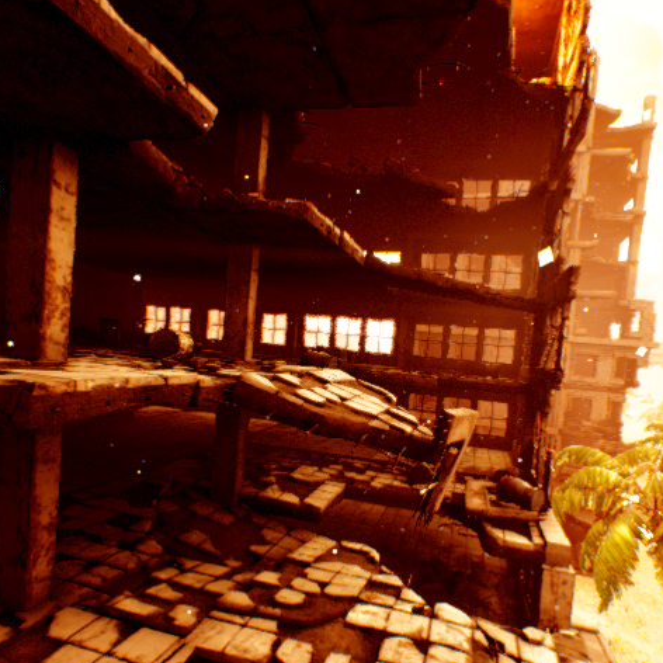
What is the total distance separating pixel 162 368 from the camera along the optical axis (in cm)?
672

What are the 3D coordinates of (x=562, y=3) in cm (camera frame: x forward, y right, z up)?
(1439, 714, 997)

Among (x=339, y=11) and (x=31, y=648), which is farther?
(x=339, y=11)

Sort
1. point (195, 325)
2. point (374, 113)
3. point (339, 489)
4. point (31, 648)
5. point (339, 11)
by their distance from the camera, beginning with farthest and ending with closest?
point (195, 325) → point (374, 113) → point (339, 489) → point (339, 11) → point (31, 648)

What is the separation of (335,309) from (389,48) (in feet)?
42.1

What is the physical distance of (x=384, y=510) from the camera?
59.3 feet

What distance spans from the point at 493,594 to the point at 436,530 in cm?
509

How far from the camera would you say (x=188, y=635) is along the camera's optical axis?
519cm

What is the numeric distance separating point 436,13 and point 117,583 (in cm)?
971

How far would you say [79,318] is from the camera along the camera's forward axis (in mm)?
15561

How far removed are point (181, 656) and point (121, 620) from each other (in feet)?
3.51

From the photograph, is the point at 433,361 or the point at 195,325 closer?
the point at 433,361

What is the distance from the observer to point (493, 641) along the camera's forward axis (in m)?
5.58

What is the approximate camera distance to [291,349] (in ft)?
66.5

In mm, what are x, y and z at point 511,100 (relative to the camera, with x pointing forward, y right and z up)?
(13487, 5306, 6654)

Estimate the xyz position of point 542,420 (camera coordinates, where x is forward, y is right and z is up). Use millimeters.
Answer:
(11233, 5509, -2353)

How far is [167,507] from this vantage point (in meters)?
9.43

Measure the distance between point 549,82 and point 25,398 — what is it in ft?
51.3

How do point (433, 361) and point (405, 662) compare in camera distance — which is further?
point (433, 361)

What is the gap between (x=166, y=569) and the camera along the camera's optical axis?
6.90 meters

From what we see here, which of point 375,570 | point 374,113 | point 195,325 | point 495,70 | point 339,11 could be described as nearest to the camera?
point 339,11

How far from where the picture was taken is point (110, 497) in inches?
372

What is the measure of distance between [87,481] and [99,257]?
273 inches
